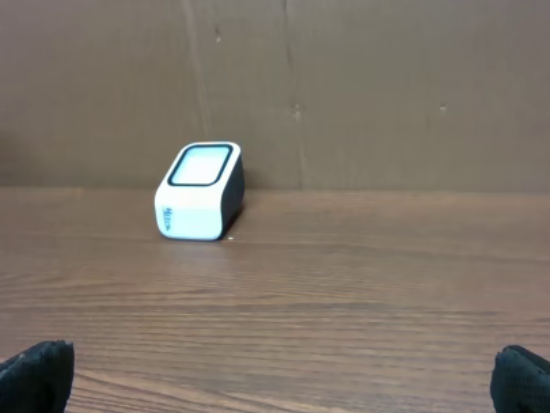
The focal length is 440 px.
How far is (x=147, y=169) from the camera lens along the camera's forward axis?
724 mm

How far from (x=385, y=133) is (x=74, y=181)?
54.4 centimetres

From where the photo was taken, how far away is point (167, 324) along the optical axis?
407 mm

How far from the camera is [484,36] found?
0.500 meters

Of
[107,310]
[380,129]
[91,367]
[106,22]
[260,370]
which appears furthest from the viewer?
[106,22]

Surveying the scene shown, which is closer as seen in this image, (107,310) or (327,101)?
(107,310)

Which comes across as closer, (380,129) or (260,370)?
(260,370)

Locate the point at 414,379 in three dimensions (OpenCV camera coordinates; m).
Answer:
(0.101, 0.125, 0.316)

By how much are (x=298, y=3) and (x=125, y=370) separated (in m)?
0.453

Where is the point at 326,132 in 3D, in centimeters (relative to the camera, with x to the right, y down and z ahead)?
(7.1, -10.2, 60.7)

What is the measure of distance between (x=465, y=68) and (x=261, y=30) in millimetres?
259

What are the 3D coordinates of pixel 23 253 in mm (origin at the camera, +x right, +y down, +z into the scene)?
(-321, 60, 566)

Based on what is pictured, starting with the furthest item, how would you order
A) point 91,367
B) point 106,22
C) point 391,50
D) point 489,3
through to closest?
1. point 106,22
2. point 391,50
3. point 489,3
4. point 91,367

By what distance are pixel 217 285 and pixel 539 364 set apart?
39.2 centimetres

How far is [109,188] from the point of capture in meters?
0.753

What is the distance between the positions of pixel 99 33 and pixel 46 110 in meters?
0.179

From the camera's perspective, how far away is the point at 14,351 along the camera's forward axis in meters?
0.397

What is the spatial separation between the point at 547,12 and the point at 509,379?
1.712 feet

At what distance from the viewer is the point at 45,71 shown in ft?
2.303

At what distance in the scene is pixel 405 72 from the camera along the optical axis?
21.37 inches

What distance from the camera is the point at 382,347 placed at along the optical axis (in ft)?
1.144

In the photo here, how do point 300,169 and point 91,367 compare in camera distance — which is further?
point 300,169

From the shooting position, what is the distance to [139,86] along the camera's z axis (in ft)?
2.176
